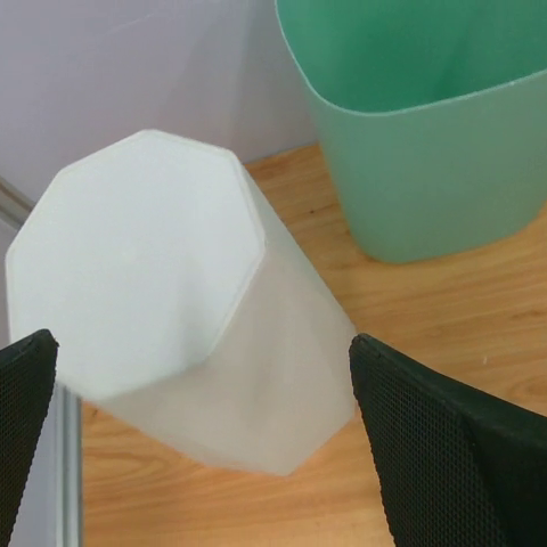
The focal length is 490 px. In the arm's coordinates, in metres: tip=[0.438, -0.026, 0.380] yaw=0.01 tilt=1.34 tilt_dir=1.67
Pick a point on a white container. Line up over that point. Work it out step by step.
White container: pixel (163, 274)
Where the gripper would land: (339, 462)
Gap right in the picture ≈ -0.051 m
Gap up in the picture ≈ 0.066 m
Picture right, in the arm's axes = (cos(yaw), sin(yaw)) = (cos(0.01), sin(0.01)) = (1.000, 0.010)
Picture up, in the arm's axes = (-sin(yaw), cos(yaw)) = (-0.010, 1.000)
Move = gap right * picture right + gap up * picture up = -0.051 * (1.000, 0.010) + 0.066 * (-0.010, 1.000) = (-0.052, 0.065) m
Target = tip + move = (0.438, -0.026) + (-0.052, 0.065) = (0.386, 0.039) m
Distance to move = sqrt((-0.052)^2 + 0.065^2) = 0.083 m
Lined up before the move (within 0.02 m)? 0.083 >= 0.02, so no
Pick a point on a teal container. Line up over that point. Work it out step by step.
Teal container: pixel (508, 88)
Where the gripper would land: (339, 462)
Gap right in the picture ≈ 0.136 m
Gap up in the picture ≈ 0.164 m
Picture right, in the arm's axes = (cos(yaw), sin(yaw)) = (cos(0.01), sin(0.01)) = (1.000, 0.010)
Picture up, in the arm's axes = (-sin(yaw), cos(yaw)) = (-0.010, 1.000)
Move = gap right * picture right + gap up * picture up = 0.136 * (1.000, 0.010) + 0.164 * (-0.010, 1.000) = (0.134, 0.165) m
Target = tip + move = (0.438, -0.026) + (0.134, 0.165) = (0.572, 0.139) m
Distance to move = sqrt(0.134^2 + 0.165^2) = 0.213 m
Lined up before the move (within 0.02 m)? 0.213 >= 0.02, so no
